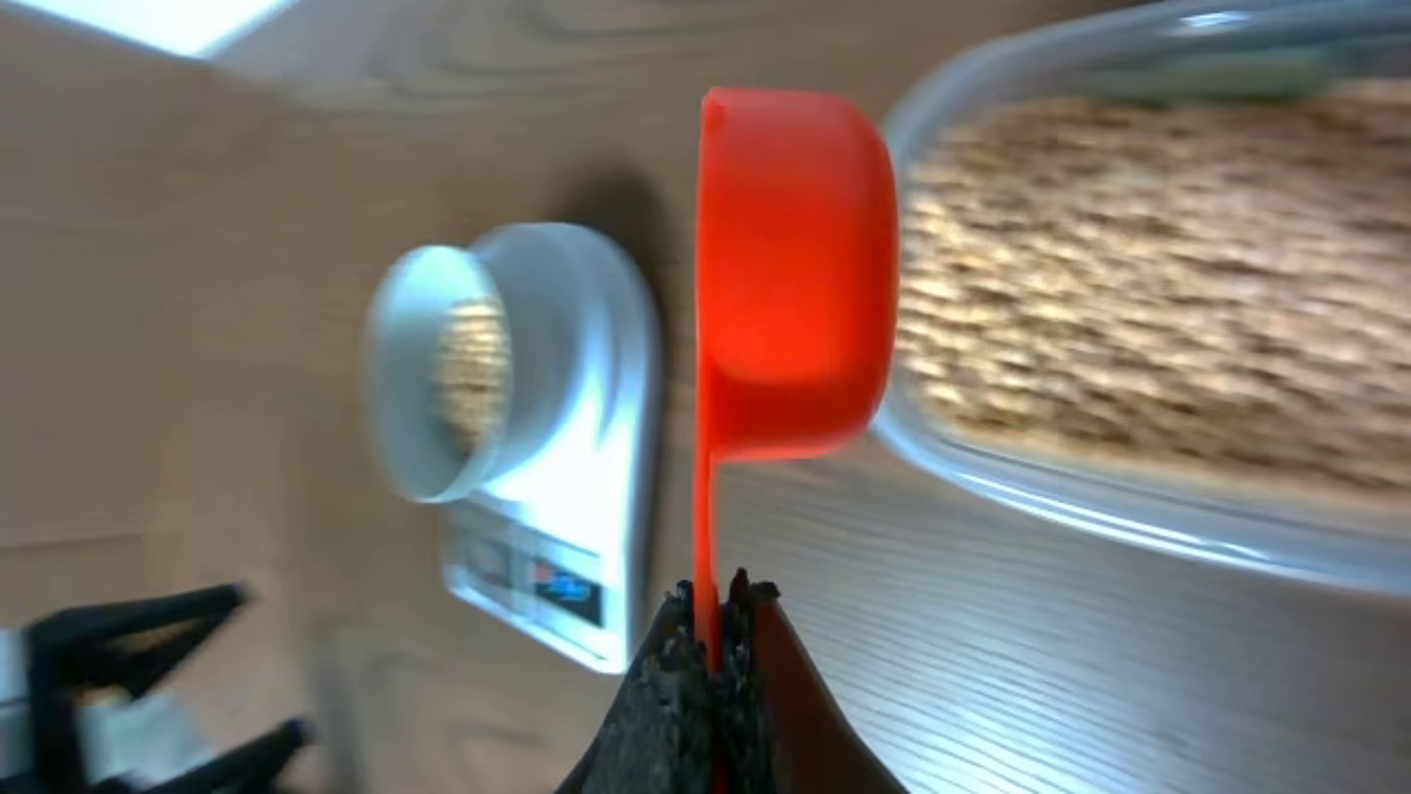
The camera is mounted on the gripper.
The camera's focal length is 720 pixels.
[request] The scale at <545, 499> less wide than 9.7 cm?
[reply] no
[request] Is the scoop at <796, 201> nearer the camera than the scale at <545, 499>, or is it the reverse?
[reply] the scoop
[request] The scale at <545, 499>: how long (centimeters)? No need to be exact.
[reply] approximately 22 cm
